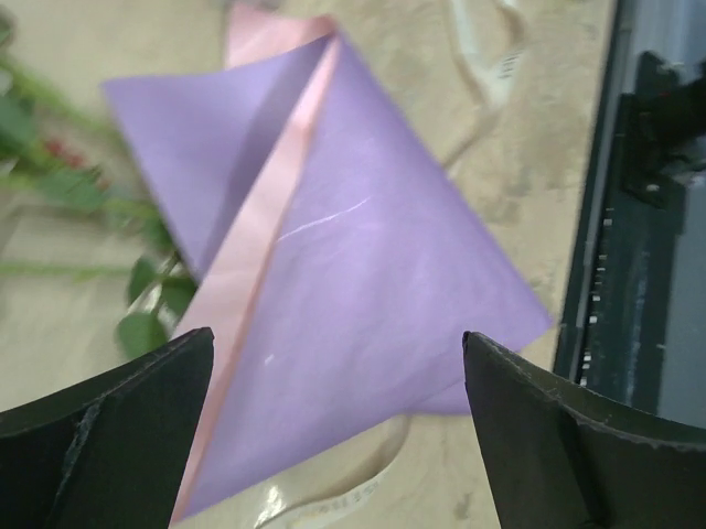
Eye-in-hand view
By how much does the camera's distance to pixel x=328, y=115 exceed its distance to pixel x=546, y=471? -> 7.9 in
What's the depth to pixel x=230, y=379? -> 9.5 in
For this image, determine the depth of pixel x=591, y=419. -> 3.0 in
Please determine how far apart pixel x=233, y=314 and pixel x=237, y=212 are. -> 2.5 in
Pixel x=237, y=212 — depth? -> 10.4 in
